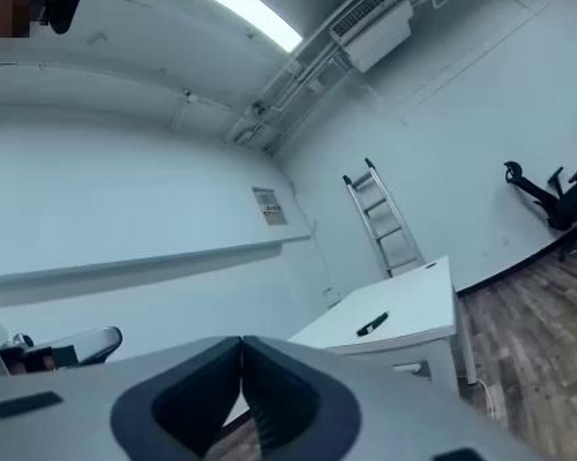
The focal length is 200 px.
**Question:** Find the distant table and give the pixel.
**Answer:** (410, 306)

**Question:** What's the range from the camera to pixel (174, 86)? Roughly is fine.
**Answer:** about 5 ft

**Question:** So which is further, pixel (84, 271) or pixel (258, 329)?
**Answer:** pixel (258, 329)

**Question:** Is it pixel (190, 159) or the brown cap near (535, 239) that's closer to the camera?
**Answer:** I don't see a brown cap.

